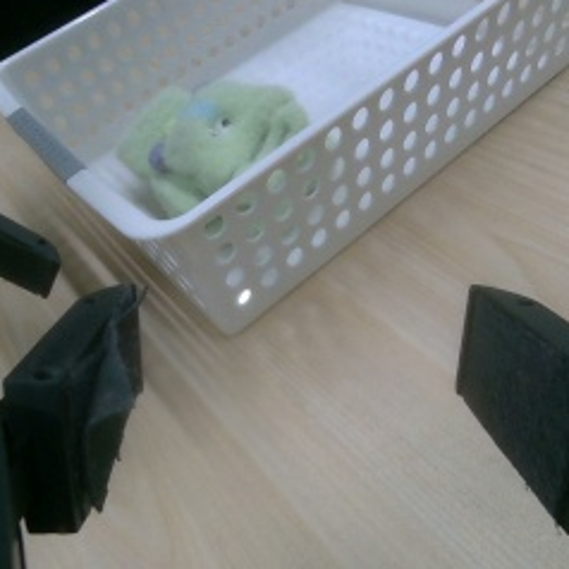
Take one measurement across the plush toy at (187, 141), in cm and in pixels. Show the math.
Physical span ≈ 8.4 cm
Endpoints: (139, 176), (266, 86)
Apparent span = √((266 − 139)² + (176 − 86)²) = 156 px
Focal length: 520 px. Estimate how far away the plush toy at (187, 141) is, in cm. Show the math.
Distance = focal length × physical span ÷ apparent span = 520 × 8.4 ÷ 156 = 28.0 cm
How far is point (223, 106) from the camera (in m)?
0.264
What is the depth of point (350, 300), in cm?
23.9
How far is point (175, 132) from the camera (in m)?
0.265
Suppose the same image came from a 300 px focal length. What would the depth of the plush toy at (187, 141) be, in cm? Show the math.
Distance = focal length × physical span ÷ apparent span = 300 × 8.4 ÷ 156 = 16.2 cm
